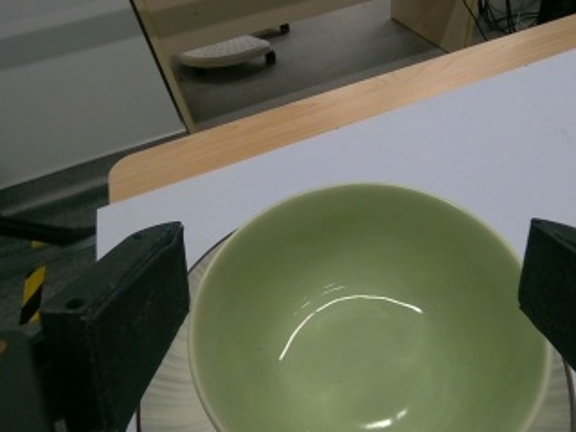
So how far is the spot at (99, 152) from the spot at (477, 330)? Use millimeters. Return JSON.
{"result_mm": 1355}
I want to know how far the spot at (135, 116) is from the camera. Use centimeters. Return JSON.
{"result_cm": 125.9}
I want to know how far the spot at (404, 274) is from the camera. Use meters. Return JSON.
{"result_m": 0.198}
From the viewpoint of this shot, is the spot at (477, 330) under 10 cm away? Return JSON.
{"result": false}
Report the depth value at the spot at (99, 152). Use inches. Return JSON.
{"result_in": 51.4}
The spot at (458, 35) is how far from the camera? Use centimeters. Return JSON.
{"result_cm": 150.0}
